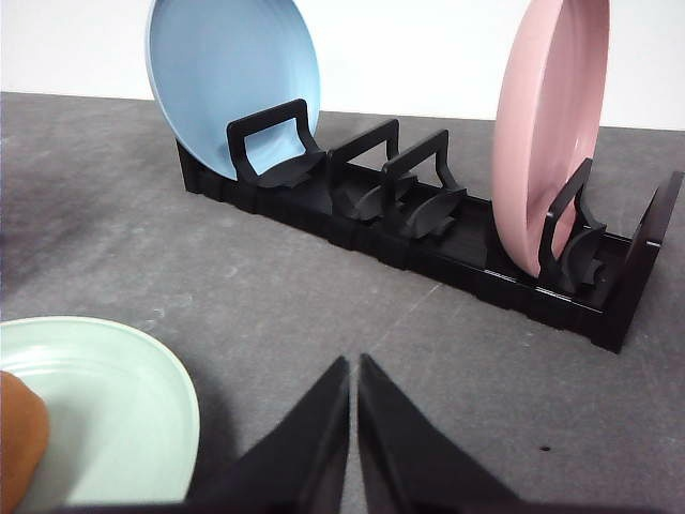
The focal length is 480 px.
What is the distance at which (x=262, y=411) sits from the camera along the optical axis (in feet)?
0.851

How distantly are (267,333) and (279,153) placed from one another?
0.245 metres

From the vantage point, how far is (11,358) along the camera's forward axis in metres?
0.272

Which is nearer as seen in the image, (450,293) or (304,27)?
(450,293)

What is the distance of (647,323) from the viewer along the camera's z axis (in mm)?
322

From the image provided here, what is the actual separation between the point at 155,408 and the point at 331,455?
0.648 feet

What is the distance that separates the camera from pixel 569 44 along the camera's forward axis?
34.8 cm

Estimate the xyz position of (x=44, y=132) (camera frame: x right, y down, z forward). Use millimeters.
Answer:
(-395, -158, 624)

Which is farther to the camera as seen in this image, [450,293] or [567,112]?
[567,112]

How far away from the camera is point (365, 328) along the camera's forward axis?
315 mm

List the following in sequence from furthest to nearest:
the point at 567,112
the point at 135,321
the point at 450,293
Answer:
the point at 567,112 → the point at 450,293 → the point at 135,321

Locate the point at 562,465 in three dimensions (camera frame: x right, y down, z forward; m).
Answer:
(0.101, 0.101, 0.234)

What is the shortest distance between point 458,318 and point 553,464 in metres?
0.110

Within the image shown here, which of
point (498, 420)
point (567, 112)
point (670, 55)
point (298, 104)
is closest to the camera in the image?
point (498, 420)

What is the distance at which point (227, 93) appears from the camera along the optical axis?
1.508 ft

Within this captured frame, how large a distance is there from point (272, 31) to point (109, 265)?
0.280m

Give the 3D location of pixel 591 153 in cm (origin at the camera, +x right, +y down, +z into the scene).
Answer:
(19.6, -8.3, 39.8)

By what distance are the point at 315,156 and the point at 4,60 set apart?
607 mm

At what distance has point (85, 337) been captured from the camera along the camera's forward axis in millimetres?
277

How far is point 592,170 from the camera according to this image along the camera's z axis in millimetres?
535

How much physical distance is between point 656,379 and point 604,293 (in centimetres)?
6.9

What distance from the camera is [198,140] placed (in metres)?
0.428

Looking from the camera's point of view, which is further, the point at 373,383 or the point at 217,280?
the point at 217,280
